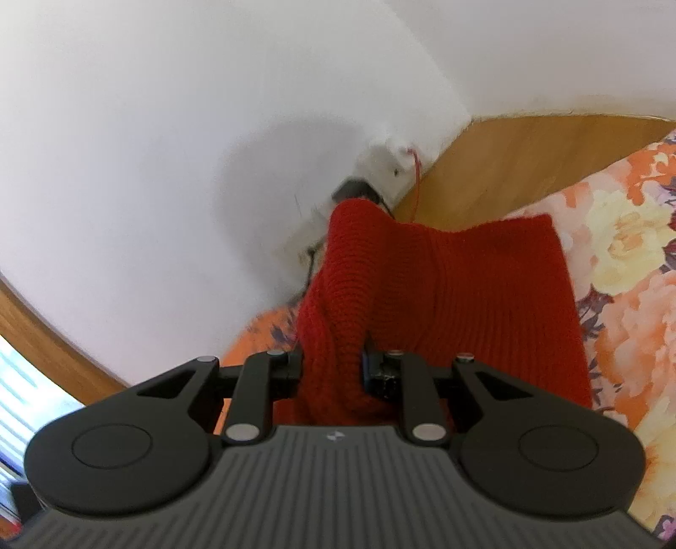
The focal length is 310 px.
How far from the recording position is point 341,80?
379mm

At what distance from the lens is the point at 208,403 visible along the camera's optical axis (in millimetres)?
72

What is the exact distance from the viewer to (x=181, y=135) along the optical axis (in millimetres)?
329

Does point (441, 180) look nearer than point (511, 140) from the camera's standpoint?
No

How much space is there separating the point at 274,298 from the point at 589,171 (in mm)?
425

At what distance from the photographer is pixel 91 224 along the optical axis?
1.019 feet

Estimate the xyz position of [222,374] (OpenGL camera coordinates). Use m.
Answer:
(-0.034, -0.034, -0.084)

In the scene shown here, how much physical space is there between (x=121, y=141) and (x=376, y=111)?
35.1 centimetres

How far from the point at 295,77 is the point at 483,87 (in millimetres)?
278

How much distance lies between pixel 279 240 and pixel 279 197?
5.8cm

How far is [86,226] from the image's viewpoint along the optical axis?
12.12 inches

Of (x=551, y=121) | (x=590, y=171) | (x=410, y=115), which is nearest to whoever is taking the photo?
(x=590, y=171)

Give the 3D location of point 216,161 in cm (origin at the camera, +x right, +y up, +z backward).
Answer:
(-15.2, 12.4, -35.6)

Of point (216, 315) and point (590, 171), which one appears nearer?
point (590, 171)

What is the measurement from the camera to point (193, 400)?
0.063m

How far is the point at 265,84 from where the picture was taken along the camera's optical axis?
1.140 feet

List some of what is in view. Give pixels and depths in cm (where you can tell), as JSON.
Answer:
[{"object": "red knitted garment", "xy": [464, 304]}, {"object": "wooden board", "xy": [527, 160], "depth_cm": 31.1}, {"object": "orange floral bedspread", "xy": [625, 262]}]

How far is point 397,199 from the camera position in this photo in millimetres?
451
